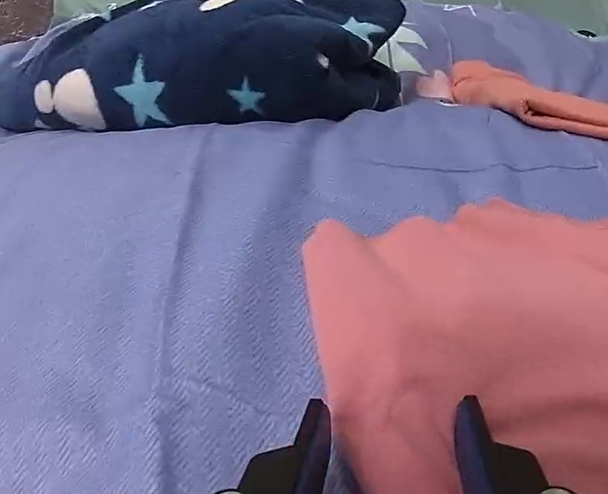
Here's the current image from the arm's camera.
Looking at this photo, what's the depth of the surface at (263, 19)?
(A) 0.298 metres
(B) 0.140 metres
(A)
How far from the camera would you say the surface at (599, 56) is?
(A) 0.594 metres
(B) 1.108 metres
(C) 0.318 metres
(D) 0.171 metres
(A)
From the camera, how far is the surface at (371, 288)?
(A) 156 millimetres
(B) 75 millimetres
(A)
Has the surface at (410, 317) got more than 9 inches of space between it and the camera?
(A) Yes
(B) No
(B)
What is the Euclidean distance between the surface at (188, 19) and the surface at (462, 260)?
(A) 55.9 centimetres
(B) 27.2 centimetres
(B)
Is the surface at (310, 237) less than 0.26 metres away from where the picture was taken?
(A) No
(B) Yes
(B)
